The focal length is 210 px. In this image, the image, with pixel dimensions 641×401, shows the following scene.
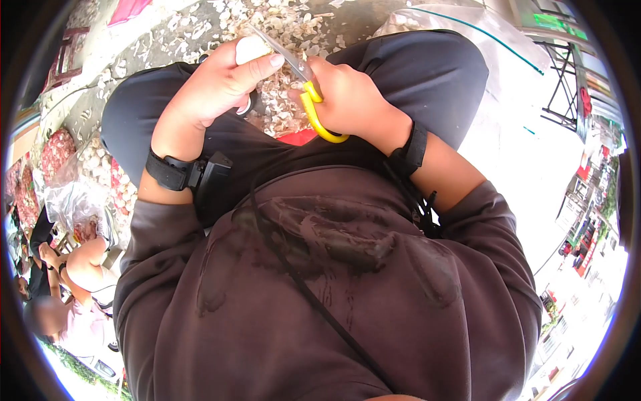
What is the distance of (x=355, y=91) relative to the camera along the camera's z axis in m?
0.206

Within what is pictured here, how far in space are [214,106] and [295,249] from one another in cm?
16.0

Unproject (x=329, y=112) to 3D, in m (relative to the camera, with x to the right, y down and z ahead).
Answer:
(0.011, -0.098, 0.219)

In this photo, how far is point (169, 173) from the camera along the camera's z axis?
169mm

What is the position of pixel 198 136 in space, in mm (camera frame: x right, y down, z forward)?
(-135, -70, 191)

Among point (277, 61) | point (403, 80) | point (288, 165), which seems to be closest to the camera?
point (277, 61)

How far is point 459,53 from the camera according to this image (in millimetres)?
179

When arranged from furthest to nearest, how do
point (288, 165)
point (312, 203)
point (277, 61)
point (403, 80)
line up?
point (288, 165)
point (403, 80)
point (312, 203)
point (277, 61)

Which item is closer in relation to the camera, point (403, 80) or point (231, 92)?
point (231, 92)

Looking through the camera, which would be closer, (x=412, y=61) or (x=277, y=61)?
(x=277, y=61)

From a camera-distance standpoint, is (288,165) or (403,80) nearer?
(403,80)

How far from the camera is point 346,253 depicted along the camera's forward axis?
164mm

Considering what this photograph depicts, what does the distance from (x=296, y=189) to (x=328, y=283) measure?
0.121 m

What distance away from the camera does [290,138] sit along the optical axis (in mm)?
599

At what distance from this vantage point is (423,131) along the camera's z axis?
222mm

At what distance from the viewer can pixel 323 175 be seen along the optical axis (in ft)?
0.793

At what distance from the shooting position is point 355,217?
21.1 centimetres

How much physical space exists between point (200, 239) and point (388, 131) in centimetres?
27.2

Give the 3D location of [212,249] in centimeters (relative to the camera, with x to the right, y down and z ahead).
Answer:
(-10.5, 4.9, 17.8)

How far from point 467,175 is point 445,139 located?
0.065 metres

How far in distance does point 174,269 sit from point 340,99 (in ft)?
0.875

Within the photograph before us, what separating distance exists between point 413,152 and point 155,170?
28.5 cm

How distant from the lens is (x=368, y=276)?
16.3 centimetres
